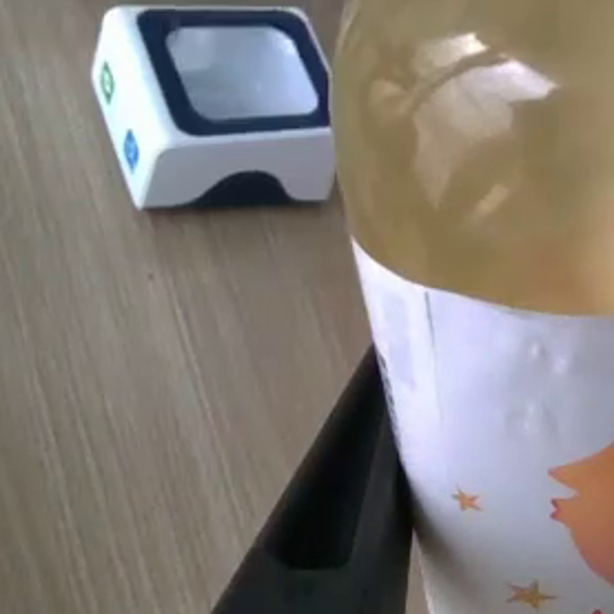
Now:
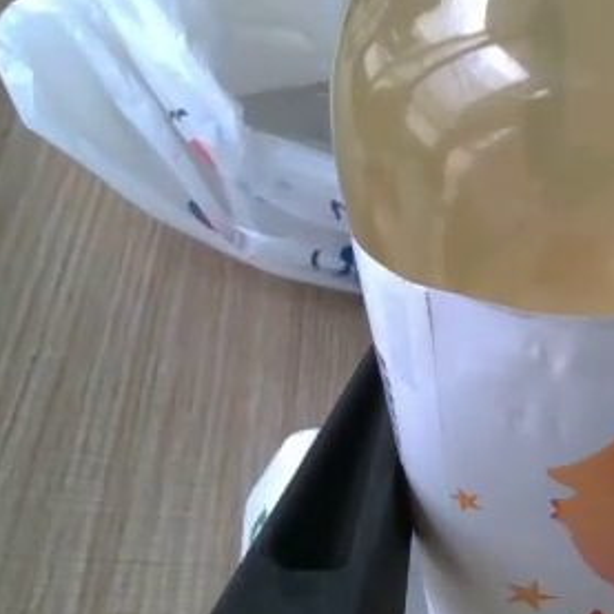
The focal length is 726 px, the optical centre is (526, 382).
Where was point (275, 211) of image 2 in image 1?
out of view
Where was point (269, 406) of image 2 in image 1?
[83, 32]
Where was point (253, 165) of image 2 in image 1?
out of view
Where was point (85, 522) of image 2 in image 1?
out of view
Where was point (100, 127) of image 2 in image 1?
out of view
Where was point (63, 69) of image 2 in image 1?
out of view
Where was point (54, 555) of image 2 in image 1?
out of view
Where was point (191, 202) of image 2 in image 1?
out of view
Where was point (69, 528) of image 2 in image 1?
out of view
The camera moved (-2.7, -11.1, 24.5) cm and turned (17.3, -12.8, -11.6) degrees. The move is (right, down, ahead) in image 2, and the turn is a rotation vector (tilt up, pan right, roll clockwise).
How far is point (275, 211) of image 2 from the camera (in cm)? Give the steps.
Same point in image 1: out of view, so can't triangulate
Depth: about 27.9 cm
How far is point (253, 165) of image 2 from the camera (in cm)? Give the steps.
Same point in image 1: out of view, so can't triangulate
Depth: about 26.4 cm
